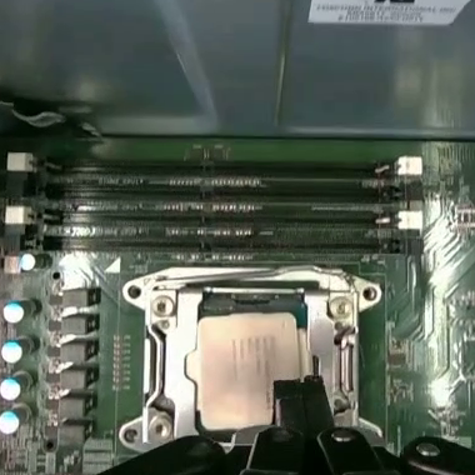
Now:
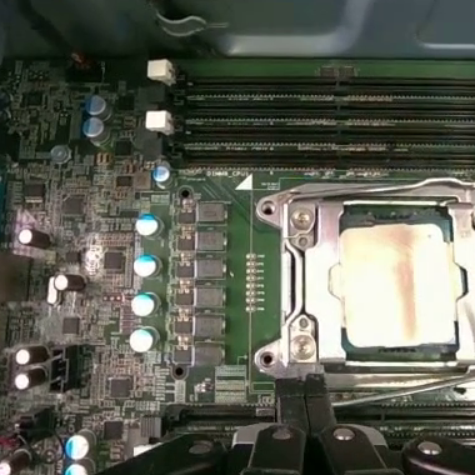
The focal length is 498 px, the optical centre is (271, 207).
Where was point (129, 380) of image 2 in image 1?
[3, 454]
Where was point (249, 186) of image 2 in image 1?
[117, 269]
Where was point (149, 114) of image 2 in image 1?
[8, 209]
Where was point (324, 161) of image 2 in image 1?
[190, 245]
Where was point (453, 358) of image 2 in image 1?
hidden
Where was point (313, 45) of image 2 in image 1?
[181, 126]
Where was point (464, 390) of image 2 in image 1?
hidden
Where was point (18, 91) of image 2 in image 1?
out of view
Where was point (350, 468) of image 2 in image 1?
on the gripper
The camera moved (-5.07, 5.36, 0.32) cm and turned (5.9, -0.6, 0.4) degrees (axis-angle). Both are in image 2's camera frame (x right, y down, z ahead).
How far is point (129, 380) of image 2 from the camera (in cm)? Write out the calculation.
Match in image 1: (3, 454)
Lens distortion: small
Without the rotation = (3, 454) rotated by (-5.9, 0.6, -0.4) degrees = (-4, 522)
Shift in y = 522 - 380 = 142 px
Pixels from centre = 522 - 207 = 315 px
Depth = (focal length * move down - pixels from centre * move ahead) / shift = (498 * 5.36 - 315 * 0.32) / 142 = (2669.28 - 100.8) / 142 = 2568.48 / 142 = 18.1 cm
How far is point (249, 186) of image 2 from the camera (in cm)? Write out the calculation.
Match in image 1: (117, 269)
Lens distortion: small
Without the rotation = (117, 269) rotated by (-5.9, 0.6, -0.4) degrees = (121, 323)
Shift in y = 323 - 186 = 137 px
Pixels from centre = 323 - 207 = 116 px
Depth = (focal length * move down - pixels from centre * move ahead) / shift = (498 * 5.36 - 116 * 0.32) / 137 = (2669.28 - 37.12) / 137 = 2632.16 / 137 = 19.2 cm
